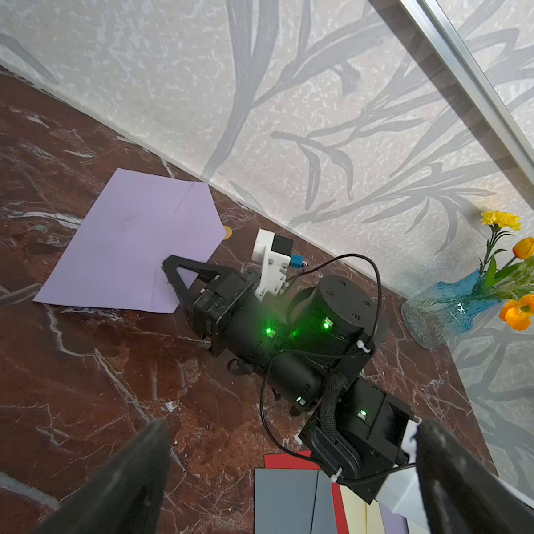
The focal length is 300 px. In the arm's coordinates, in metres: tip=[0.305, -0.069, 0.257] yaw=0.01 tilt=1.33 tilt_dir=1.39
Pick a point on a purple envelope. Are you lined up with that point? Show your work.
Purple envelope: pixel (153, 217)
Going straight down, the gripper lands at: (95, 527)
Offset right in the picture ≈ -0.064 m (measured parallel to the ground, though from here the point appears right of the landing spot)
Offset up in the picture ≈ 0.273 m
Picture right, in the arm's axes = (cos(yaw), sin(yaw)) = (cos(0.01), sin(0.01)) = (1.000, 0.010)
Picture up, in the arm's axes = (-sin(yaw), cos(yaw)) = (-0.010, 1.000)
Move = offset right × picture right + offset up × picture up = -0.064 × (1.000, 0.010) + 0.273 × (-0.010, 1.000) = (-0.067, 0.272) m
Target = tip + move = (0.305, -0.069) + (-0.067, 0.272) = (0.238, 0.203) m
Length of the move = √((-0.067)² + 0.272²) = 0.280 m
Lined up (within 0.02 m)? 0.280 ≥ 0.02, so no
